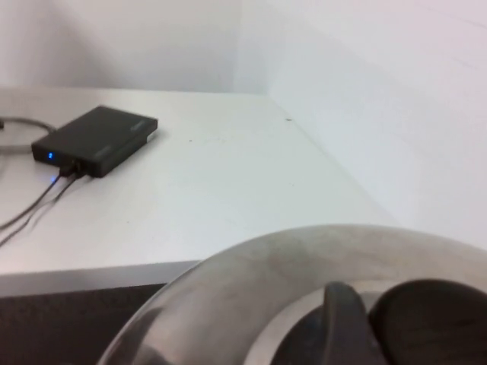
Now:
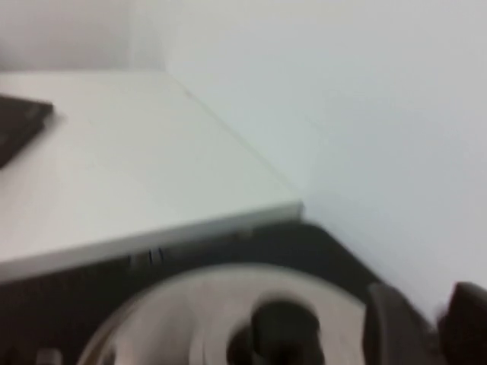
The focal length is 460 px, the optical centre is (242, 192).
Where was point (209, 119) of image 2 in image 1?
[309, 145]
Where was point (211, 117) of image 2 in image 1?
[311, 143]
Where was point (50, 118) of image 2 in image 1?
[154, 132]
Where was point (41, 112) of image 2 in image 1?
[147, 126]
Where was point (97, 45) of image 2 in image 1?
[205, 69]
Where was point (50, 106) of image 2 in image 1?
[156, 121]
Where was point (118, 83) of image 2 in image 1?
[221, 105]
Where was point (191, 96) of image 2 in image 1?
[292, 121]
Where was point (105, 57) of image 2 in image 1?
[211, 81]
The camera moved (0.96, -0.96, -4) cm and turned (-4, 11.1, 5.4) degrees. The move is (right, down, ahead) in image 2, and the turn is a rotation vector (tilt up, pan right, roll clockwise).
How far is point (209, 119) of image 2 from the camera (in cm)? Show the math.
Match in image 1: (309, 145)
Lens distortion: small
With the camera's turn undone = (309, 145) rotated by (4, -11.1, -5.4) degrees = (213, 111)
Disparity in y = 111 − 119 = -8 px, too small to triangulate
Depth by eye ≈ 89.0 cm
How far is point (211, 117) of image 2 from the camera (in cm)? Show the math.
Match in image 1: (311, 143)
Lens distortion: small
With the camera's turn undone = (311, 143) rotated by (4, -11.1, -5.4) degrees = (215, 109)
Disparity in y = 109 − 117 = -8 px, too small to triangulate
Depth by eye ≈ 89.7 cm
